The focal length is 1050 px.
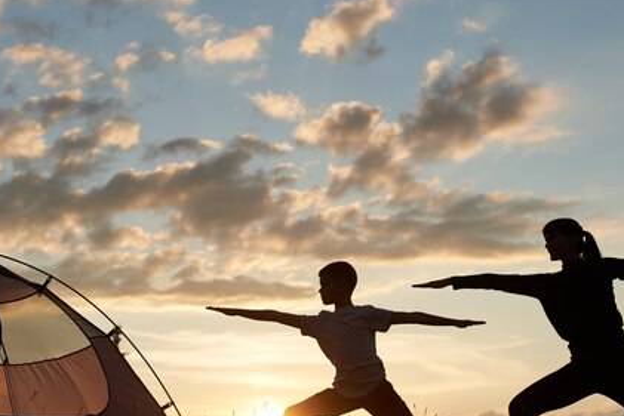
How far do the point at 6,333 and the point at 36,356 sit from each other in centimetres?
50

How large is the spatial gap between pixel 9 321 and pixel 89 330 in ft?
3.73

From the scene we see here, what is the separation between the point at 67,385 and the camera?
14.1 metres

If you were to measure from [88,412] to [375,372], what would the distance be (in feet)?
16.1

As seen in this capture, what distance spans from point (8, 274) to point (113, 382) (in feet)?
6.83

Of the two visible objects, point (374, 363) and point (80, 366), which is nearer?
point (374, 363)

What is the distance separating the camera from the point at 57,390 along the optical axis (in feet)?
46.3

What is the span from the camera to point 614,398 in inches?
392

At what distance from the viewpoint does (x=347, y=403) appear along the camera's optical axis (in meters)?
10.3

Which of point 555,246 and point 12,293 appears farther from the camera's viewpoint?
point 12,293

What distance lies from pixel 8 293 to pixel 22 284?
22cm

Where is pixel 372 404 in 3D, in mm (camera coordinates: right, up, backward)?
(601, -1949, -10348)

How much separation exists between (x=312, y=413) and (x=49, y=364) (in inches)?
205

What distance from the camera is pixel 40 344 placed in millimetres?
14221

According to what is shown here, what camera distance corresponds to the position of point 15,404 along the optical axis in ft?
46.6

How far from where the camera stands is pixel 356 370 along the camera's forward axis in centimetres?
1033

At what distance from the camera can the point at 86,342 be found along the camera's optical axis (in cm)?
1407

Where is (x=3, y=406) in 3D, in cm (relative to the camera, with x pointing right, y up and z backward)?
(-414, -267, -1416)

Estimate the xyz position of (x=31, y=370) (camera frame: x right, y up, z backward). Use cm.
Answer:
(-380, -221, -1430)

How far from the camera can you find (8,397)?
14222 mm

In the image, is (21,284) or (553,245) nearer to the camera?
(553,245)
